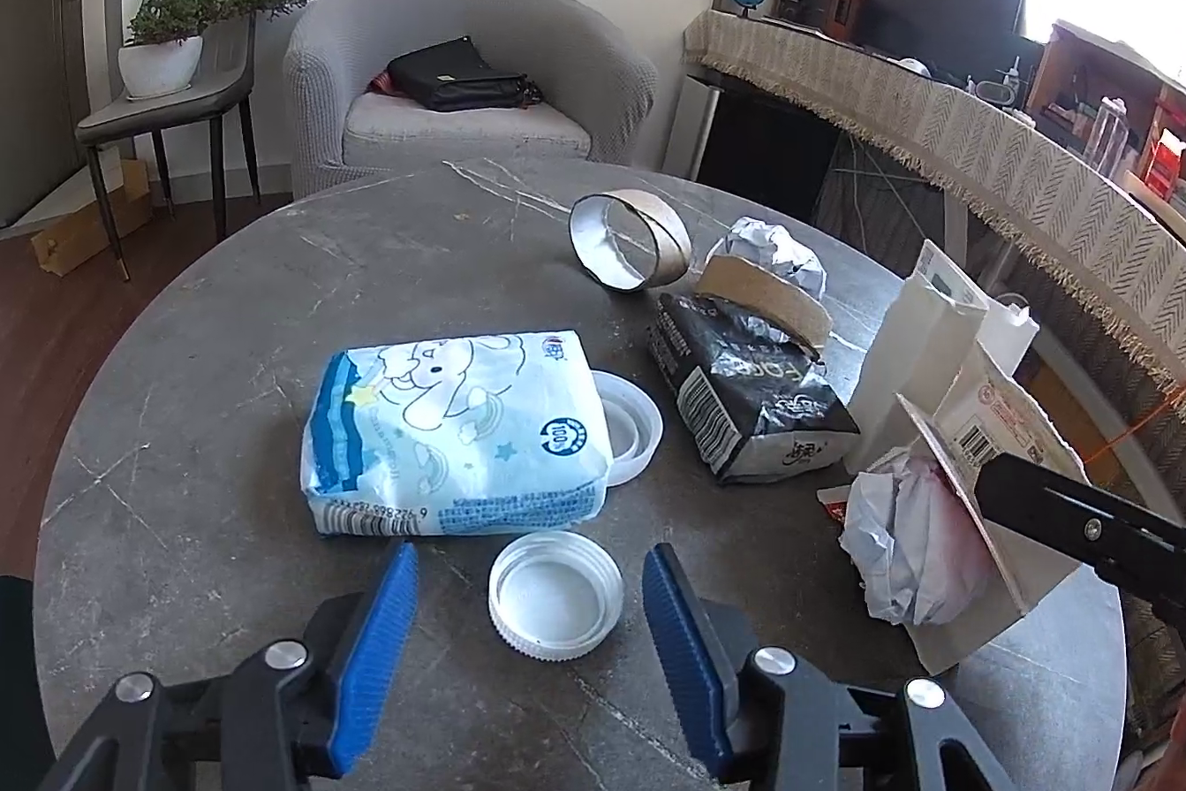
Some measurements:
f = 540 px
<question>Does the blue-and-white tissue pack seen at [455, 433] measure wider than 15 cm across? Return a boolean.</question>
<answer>False</answer>
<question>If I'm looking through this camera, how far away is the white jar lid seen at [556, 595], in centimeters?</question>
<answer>12.4 cm.</answer>
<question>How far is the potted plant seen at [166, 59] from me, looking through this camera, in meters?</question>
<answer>Around 0.826 m.</answer>
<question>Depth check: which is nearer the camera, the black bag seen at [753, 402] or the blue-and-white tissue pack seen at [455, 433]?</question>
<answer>Looks like the blue-and-white tissue pack.</answer>
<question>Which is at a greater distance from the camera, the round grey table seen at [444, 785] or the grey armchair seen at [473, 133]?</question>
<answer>I'd go with the grey armchair.</answer>
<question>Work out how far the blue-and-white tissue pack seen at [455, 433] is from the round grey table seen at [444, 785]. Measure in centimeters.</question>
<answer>About 8.0 cm apart.</answer>
